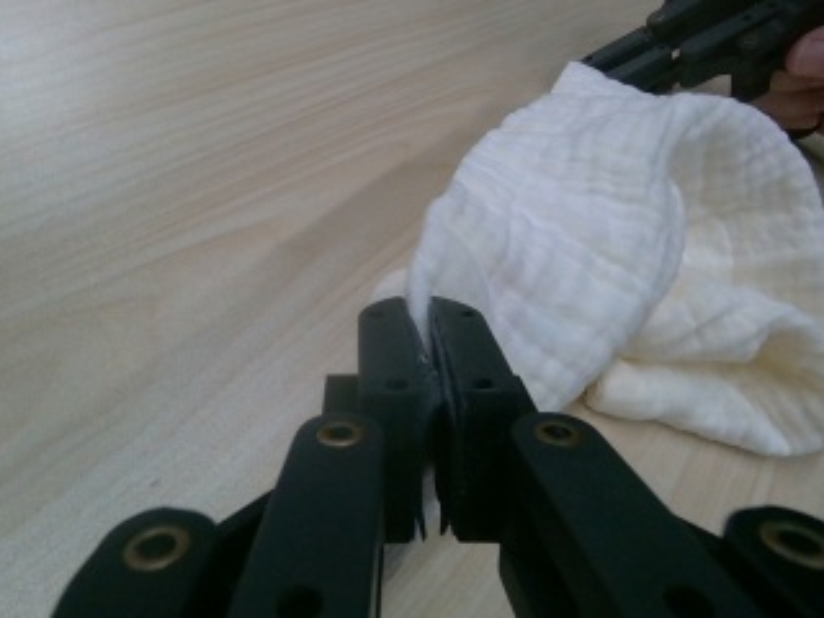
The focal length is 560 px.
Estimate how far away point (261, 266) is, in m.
0.17
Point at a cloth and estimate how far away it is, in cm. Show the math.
Location: (642, 243)
Opposite edges: (588, 403), (765, 116)
Size in the image = √((765 - 588)² + (403 - 116)²) = 337 px
Actual size ≈ 10.2 cm
Depth = focal length · actual size / size in the image = 560 · 10.2 / 337 = 16.9 cm
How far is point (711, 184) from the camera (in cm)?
17.6
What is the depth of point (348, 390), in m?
0.09
